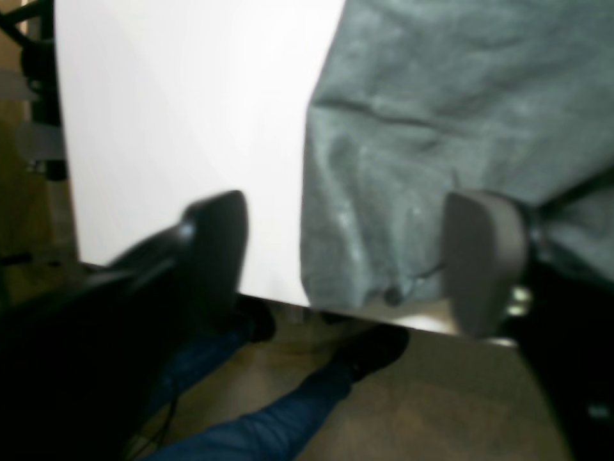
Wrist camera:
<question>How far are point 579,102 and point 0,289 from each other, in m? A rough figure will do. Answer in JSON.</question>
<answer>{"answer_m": 1.22}</answer>
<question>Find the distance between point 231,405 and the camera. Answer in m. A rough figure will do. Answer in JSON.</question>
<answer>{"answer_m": 1.34}</answer>
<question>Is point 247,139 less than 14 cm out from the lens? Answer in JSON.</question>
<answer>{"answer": false}</answer>
